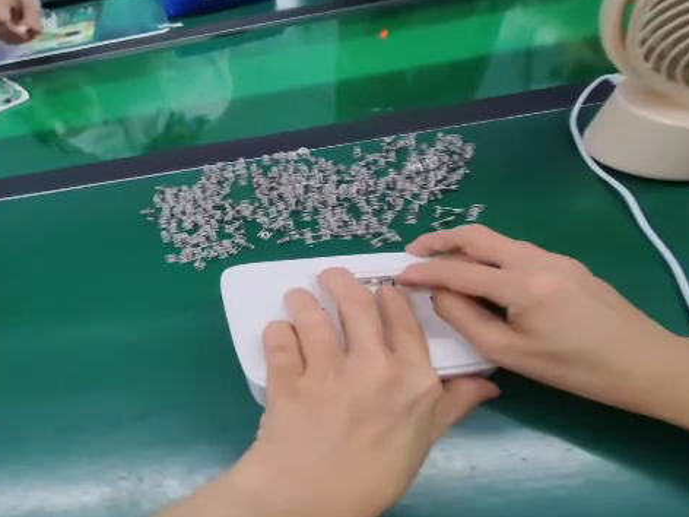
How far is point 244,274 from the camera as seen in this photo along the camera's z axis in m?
0.238

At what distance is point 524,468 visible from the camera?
0.236 meters

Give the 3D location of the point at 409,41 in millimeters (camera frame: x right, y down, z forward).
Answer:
(87, -425, 726)

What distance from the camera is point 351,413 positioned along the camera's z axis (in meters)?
0.186

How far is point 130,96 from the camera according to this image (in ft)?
2.729

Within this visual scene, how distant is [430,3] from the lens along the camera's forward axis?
2.125 feet

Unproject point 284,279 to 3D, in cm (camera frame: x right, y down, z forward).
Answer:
(-3.1, 1.4, 23.8)

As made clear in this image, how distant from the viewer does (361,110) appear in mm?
813

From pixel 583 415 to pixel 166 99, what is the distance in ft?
3.292

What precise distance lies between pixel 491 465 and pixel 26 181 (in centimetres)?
44.7

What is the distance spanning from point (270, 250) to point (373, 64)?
60.1 centimetres

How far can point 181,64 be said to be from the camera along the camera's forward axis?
0.874m

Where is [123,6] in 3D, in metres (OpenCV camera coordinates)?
(-0.398, -0.618, 0.762)

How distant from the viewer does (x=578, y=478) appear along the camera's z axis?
23.6 cm

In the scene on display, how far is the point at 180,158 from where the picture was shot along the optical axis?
386 millimetres
